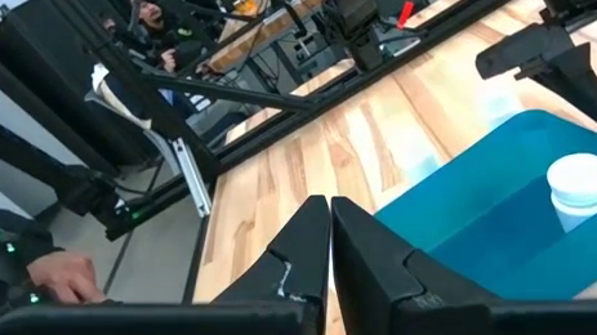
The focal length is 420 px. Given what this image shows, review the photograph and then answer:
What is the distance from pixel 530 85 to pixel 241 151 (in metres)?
0.497

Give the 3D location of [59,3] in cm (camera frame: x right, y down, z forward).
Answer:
(-37.2, -25.7, 63.7)

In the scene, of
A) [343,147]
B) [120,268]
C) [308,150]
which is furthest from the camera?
[120,268]

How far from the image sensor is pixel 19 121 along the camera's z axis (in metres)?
3.580

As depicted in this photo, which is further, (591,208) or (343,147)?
(343,147)

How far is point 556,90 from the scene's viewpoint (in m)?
0.320

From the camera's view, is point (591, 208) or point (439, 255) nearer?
point (591, 208)

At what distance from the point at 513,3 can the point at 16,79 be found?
3.820 meters

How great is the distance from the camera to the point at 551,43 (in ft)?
0.918

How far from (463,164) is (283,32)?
4.839 ft

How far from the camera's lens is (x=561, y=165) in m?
0.294

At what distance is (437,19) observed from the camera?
2.383 ft

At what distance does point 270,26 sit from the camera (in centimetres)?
169.4

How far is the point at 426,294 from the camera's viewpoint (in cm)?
6.1

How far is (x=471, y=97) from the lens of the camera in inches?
21.27

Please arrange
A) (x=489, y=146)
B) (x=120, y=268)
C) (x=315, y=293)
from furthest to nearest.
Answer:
(x=120, y=268) → (x=489, y=146) → (x=315, y=293)

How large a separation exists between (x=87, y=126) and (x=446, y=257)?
370.9cm

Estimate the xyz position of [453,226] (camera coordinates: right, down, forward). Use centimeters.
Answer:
(14.6, 5.5, 40.1)

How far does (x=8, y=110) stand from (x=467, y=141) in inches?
160.88

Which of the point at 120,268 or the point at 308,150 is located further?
the point at 120,268

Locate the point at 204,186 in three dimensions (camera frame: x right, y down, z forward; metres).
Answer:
(-0.167, 0.032, 0.748)

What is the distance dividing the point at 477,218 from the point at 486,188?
0.098ft

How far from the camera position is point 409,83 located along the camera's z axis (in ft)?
2.174
